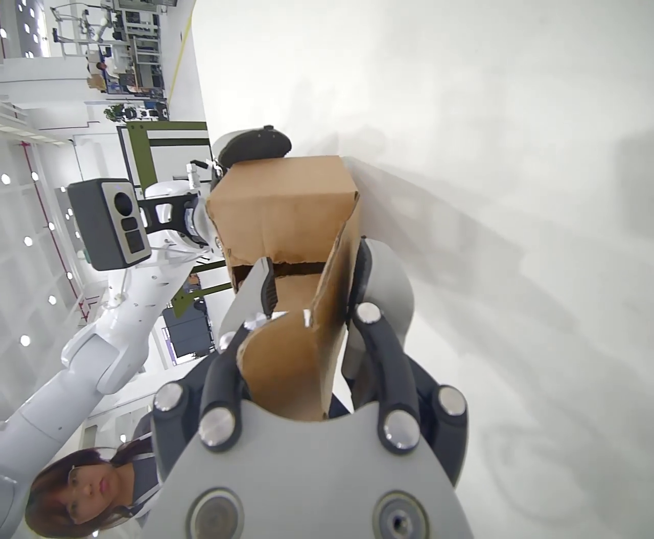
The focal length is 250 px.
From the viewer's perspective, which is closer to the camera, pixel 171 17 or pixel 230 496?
pixel 230 496

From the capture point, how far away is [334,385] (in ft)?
1.071

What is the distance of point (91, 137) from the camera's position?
4.943m

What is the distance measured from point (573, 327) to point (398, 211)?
10.9 cm

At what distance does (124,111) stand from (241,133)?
6.382 metres

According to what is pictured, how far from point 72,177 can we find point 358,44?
754.4cm

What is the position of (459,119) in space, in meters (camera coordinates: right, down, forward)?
(0.071, -0.069, 0.116)

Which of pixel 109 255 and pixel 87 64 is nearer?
pixel 109 255

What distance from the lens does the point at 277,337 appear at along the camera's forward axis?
0.076 m

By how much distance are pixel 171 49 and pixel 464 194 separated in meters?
4.882

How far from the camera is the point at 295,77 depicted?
22.2 cm

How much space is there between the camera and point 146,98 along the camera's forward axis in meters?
4.455

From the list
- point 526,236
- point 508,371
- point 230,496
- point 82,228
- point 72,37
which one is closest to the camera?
point 230,496

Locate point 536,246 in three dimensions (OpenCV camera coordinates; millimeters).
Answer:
(98, -5, 102)

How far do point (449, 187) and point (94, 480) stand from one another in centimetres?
101.0

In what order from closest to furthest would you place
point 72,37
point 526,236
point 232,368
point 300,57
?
point 232,368 → point 526,236 → point 300,57 → point 72,37

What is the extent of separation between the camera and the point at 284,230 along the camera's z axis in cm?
13.7

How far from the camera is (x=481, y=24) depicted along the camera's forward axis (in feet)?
0.314

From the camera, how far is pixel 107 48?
3.875m

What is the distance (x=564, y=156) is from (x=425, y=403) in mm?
106

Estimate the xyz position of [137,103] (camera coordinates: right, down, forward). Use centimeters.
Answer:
(-347.6, -300.6, 451.4)

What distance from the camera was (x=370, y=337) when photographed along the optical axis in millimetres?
77

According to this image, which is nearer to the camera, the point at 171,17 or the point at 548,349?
the point at 548,349
